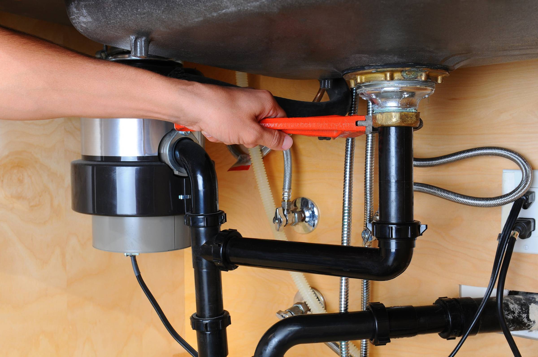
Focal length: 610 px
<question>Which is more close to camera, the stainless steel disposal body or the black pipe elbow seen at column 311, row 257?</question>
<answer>The black pipe elbow.</answer>
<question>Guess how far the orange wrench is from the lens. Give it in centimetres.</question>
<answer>66.2 cm.</answer>
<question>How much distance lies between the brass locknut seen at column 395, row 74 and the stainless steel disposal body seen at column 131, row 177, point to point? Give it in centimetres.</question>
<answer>37.2 cm.</answer>
